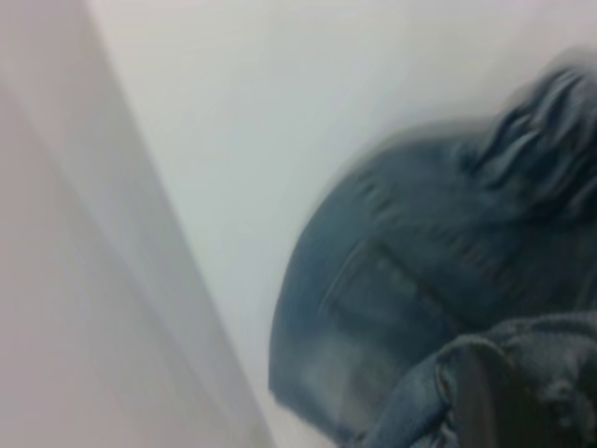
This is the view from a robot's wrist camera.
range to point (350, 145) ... 23 centimeters
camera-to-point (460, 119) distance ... 19 centimeters
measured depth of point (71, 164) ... 35 centimeters
